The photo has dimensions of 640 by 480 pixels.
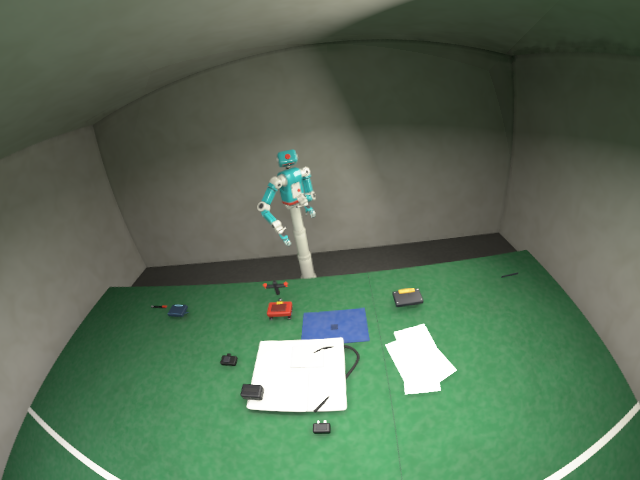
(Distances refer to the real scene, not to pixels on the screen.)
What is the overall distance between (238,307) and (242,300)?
0.089 meters

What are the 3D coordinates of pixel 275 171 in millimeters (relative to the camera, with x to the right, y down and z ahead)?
(-607, -934, 3288)

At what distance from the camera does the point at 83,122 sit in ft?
7.413

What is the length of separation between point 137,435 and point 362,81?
4064 millimetres

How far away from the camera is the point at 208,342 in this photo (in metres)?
1.724

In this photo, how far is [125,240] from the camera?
370.7 cm

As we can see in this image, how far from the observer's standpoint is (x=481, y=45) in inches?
80.97

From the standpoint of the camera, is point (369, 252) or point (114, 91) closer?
point (114, 91)

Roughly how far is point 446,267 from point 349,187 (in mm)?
1781

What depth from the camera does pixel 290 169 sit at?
6.536 feet

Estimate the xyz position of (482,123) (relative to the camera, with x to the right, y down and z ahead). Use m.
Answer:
(2.327, -1.668, 2.785)

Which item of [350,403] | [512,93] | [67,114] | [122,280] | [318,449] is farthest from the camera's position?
[122,280]

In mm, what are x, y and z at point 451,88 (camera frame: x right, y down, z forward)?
(1753, -2019, 2587)

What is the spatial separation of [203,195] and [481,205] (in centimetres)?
438.0

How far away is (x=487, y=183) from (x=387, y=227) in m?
1.805

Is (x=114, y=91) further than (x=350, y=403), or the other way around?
(x=114, y=91)

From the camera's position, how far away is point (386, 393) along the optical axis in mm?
1242

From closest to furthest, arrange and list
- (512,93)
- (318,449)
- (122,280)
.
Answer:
1. (318,449)
2. (512,93)
3. (122,280)

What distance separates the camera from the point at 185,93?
2.672 metres

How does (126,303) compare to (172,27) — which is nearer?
(172,27)

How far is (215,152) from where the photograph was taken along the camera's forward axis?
3.135 m

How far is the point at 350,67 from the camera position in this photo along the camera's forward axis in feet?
8.384

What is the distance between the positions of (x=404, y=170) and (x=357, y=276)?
6.036ft
